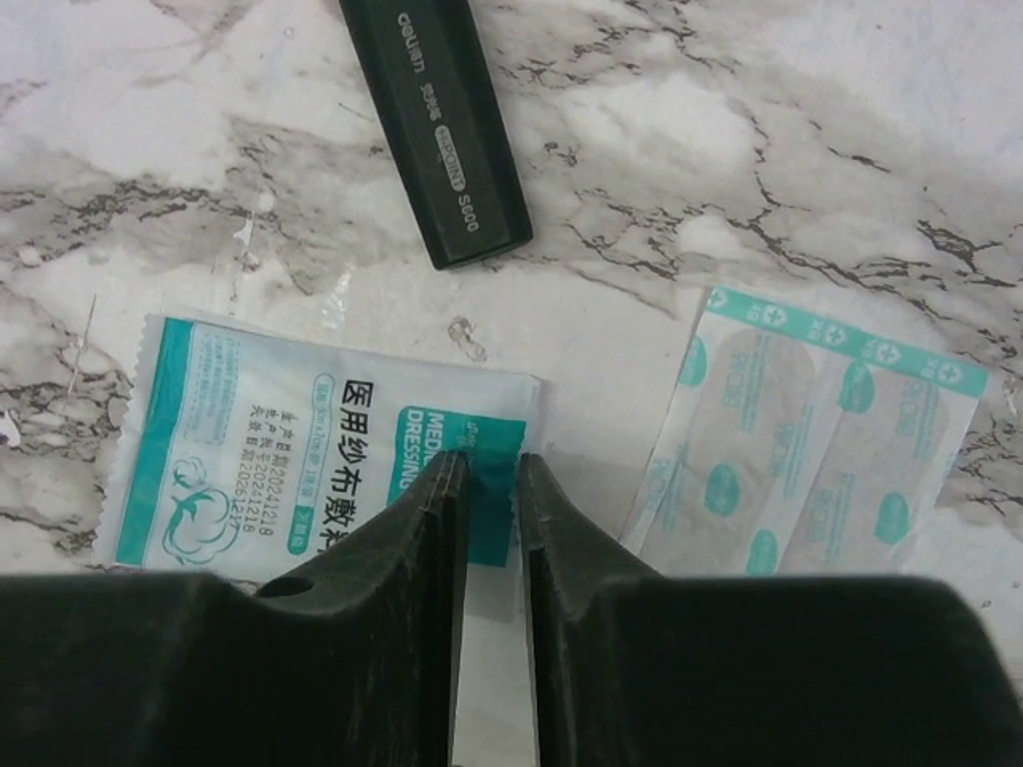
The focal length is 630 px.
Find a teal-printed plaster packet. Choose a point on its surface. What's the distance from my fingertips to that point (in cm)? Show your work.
Where the fingertips would meet: at (491, 470), depth ≈ 14.9 cm
Teal-printed plaster packet: at (816, 430), depth ≈ 14.3 cm
Ahead = object depth − fingertip depth = 14.3 − 14.9 = -0.6 cm
Right of the fingertips ≈ 7.5 cm
Down from the fingertips ≈ -1.0 cm
Straight-line distance = √(ahead² + right² + down²) = √((-0.6)² + 7.5² + (-1.0)²) = 7.6 cm
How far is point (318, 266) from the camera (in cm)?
15.2
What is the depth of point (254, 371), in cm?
15.6
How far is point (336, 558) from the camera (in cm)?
8.5
